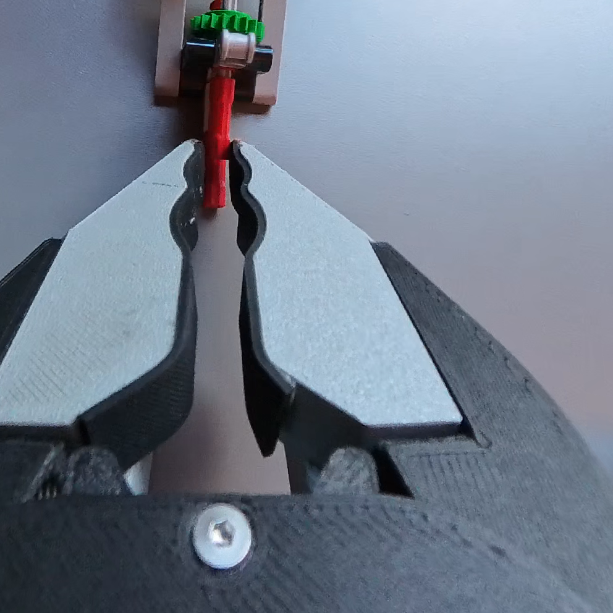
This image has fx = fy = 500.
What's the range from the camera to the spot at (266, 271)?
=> 9.0 cm.
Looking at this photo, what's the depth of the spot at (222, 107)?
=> 12.9 cm.
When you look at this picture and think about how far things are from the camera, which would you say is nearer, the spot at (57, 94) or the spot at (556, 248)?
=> The spot at (57, 94).
